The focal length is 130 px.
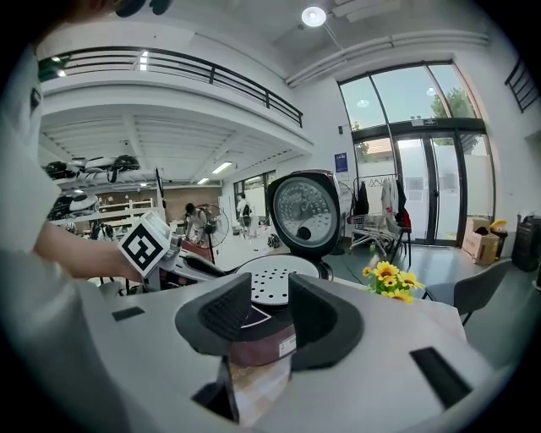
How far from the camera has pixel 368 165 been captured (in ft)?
8.17

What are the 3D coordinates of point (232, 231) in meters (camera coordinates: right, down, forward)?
(-1.745, 0.831, 5.572)

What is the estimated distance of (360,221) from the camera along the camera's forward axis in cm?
249.6

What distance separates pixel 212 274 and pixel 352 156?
3386 mm

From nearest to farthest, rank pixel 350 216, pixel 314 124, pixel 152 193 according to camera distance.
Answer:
pixel 350 216 < pixel 314 124 < pixel 152 193

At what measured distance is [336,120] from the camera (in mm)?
2620

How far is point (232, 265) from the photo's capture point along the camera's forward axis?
9.103 feet

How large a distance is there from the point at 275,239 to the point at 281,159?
2552mm

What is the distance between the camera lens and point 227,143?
2.60 meters

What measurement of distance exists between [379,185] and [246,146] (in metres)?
3.37

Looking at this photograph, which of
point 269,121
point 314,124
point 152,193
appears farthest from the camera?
point 152,193

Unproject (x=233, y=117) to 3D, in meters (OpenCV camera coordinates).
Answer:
(-0.563, -1.446, 1.635)

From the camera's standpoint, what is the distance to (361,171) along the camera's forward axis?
103.49 inches

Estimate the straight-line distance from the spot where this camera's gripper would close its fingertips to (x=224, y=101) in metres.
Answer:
2.27

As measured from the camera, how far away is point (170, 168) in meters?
3.79

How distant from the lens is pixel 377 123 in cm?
213.8

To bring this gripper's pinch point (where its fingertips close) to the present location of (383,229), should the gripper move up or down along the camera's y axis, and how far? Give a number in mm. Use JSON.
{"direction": "down", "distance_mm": 268}

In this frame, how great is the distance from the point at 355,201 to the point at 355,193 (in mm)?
232

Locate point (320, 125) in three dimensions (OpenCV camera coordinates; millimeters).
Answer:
(1336, -2341, 2929)

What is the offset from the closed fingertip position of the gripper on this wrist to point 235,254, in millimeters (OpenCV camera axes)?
(-985, 1102, 3306)

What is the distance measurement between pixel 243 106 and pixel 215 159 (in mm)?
1921

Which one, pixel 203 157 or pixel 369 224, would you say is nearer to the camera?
pixel 369 224

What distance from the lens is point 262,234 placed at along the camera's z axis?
444.3cm

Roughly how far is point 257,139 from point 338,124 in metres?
2.07

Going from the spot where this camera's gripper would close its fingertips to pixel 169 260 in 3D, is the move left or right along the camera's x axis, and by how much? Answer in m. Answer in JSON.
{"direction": "left", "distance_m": 0.161}

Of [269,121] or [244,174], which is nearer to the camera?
[269,121]

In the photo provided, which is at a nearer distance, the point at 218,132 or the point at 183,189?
the point at 218,132
